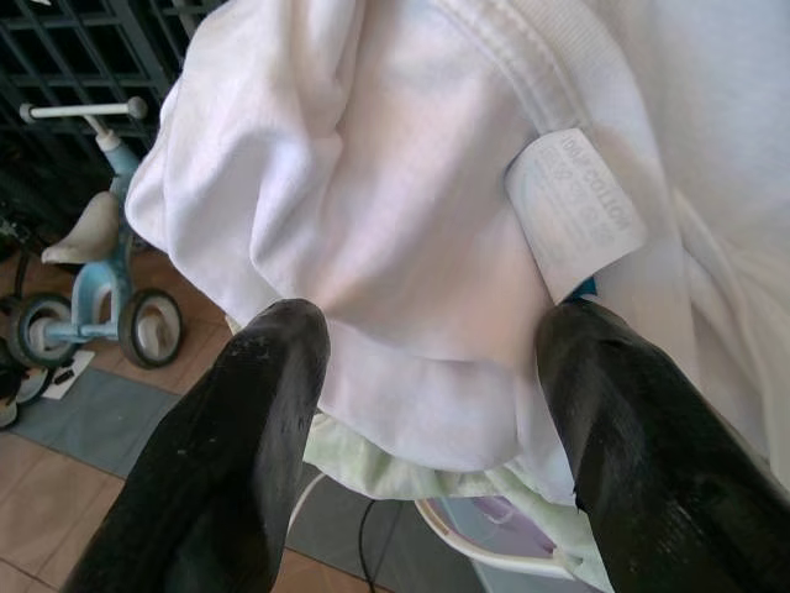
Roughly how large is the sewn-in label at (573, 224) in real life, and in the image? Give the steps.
Actual size ≈ 2.7 cm
Edges: (524, 150), (603, 268)
Size in pixels = √((603 − 524)² + (268 − 150)²) = 142 px
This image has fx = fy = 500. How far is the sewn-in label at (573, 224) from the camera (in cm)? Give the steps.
Depth = focal length × actual size ÷ size in pixels = 500 × 2.7 ÷ 142 = 9.5 cm
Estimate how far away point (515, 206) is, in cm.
10.3
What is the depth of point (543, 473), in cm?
11.6
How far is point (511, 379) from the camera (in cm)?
10.7
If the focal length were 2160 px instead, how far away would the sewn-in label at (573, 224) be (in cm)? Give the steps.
Depth = focal length × actual size ÷ size in pixels = 2160 × 2.7 ÷ 142 = 41.1 cm
